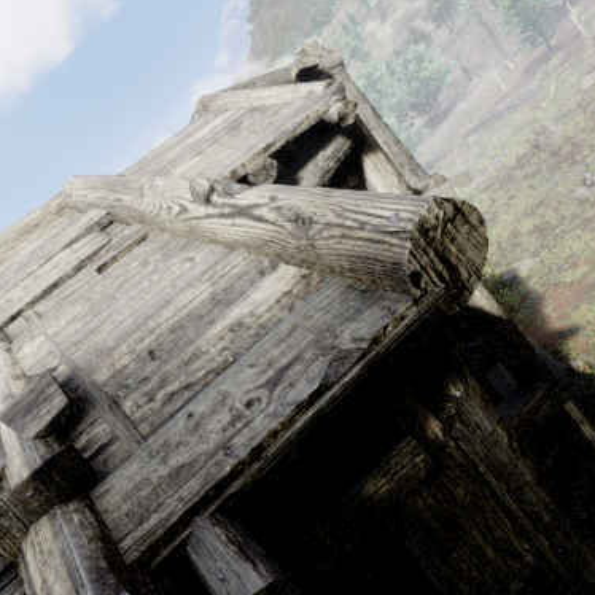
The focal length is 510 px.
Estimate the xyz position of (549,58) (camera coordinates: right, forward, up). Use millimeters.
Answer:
(27011, 60988, 25180)

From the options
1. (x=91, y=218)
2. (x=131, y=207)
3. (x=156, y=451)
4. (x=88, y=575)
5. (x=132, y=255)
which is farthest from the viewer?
(x=91, y=218)

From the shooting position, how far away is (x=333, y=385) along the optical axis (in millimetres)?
2219

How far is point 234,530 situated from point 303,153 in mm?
4859

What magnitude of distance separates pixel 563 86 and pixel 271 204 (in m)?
43.8

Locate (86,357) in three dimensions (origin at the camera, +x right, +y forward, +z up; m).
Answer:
(-1.47, 3.45, -0.42)

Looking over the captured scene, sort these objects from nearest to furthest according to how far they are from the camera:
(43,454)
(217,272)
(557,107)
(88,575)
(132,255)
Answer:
(88,575)
(43,454)
(217,272)
(132,255)
(557,107)

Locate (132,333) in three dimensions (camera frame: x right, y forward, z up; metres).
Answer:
(-1.13, 3.44, -0.25)

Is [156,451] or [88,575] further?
[156,451]

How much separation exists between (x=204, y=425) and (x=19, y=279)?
4.03m

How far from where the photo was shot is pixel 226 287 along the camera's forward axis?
339 cm

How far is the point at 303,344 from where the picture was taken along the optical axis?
97.5 inches

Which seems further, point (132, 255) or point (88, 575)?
point (132, 255)

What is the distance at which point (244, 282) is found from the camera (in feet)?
11.0

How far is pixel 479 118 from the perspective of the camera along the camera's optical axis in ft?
234

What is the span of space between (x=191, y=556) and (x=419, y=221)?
1.73m

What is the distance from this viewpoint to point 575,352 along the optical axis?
41.3ft

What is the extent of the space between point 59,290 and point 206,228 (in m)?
1.86

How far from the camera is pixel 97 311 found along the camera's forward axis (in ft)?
13.1

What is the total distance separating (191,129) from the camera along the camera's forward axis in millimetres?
7583

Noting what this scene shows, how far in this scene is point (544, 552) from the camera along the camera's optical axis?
10.4ft

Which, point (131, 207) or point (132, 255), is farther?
point (131, 207)

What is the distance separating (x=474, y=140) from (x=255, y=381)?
6360 centimetres
